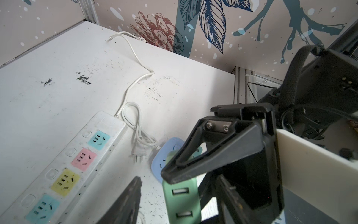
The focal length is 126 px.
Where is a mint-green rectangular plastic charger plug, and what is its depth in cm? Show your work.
Position in the image: (181, 203)
Edge pixels: (165, 204), (198, 198)
Size in pixels = sqrt((198 - 165)^2 + (204 - 198)^2) = 34 px
True size: about 2.5 cm
Depth = focal length * true size / size in pixels = 126 * 2.5 / 34 = 9.3 cm
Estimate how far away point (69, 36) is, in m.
0.49
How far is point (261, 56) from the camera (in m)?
0.51
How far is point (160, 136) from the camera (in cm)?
33.8
